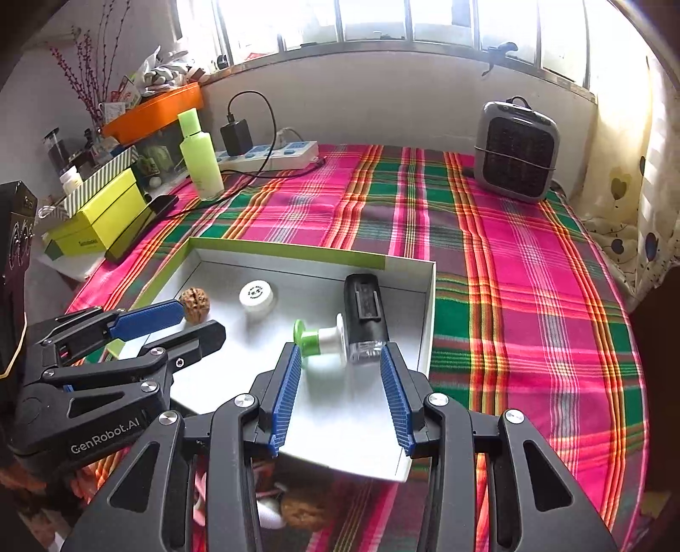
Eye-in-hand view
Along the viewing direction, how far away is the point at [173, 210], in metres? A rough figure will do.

0.37 metres

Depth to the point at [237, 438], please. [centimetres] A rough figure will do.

6 centimetres

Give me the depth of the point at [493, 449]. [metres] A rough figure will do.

0.06 metres

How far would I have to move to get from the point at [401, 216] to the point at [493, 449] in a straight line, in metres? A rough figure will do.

0.25 metres

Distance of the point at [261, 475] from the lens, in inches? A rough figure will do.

5 inches

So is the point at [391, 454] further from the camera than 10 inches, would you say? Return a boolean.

false

